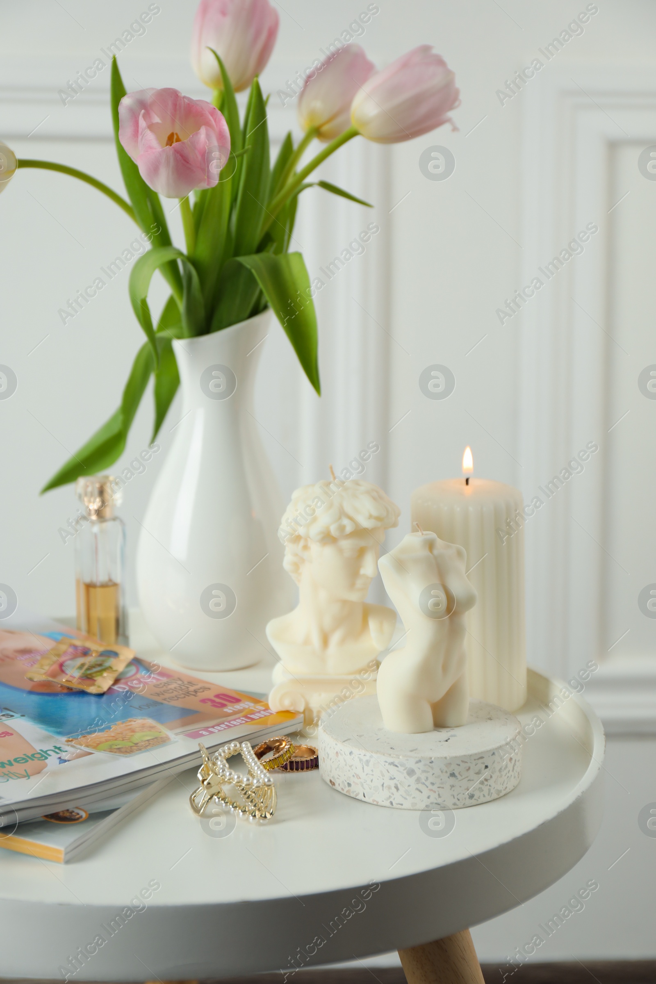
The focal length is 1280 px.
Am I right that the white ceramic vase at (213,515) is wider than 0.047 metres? Yes.
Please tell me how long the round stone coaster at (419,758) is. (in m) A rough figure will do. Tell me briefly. It measures roughly 0.09 metres.
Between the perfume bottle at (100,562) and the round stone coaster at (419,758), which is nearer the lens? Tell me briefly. Closer: the round stone coaster
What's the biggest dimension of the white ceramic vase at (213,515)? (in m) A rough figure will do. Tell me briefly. It's about 0.20 metres long.
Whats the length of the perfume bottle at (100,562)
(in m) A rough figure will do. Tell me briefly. close to 0.10 metres
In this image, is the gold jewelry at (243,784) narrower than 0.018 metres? No.
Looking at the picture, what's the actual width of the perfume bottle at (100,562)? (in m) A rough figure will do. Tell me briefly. 0.03 metres
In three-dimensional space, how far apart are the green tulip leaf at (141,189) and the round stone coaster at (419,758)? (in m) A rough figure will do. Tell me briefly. approx 0.36 metres
